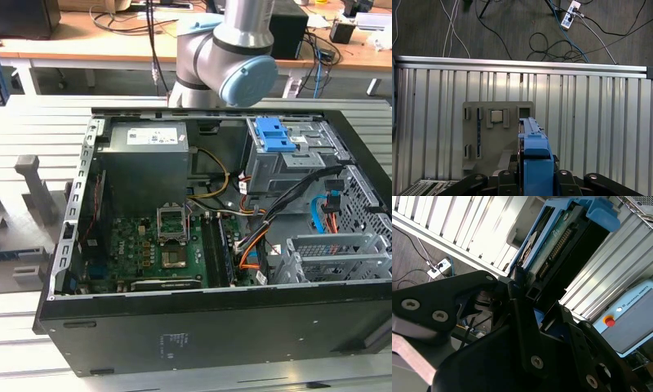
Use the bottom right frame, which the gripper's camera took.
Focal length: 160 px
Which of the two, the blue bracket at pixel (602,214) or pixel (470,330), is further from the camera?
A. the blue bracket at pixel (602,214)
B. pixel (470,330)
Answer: B
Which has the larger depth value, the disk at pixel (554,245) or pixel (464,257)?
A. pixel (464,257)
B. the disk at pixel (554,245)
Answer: A
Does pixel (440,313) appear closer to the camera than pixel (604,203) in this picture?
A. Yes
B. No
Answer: A
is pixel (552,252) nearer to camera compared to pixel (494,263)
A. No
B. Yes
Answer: B
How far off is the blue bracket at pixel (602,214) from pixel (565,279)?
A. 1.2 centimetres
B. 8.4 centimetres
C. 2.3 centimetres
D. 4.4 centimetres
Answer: D
